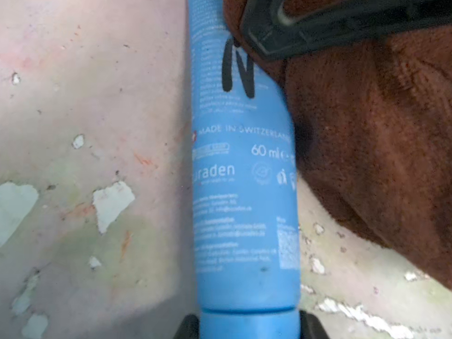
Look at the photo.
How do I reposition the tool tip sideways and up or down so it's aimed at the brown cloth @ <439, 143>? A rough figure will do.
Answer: right 5 cm, up 5 cm
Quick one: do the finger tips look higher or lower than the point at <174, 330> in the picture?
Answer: higher
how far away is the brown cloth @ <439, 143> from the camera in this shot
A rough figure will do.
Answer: 8 cm
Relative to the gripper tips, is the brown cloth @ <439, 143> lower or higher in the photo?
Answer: higher
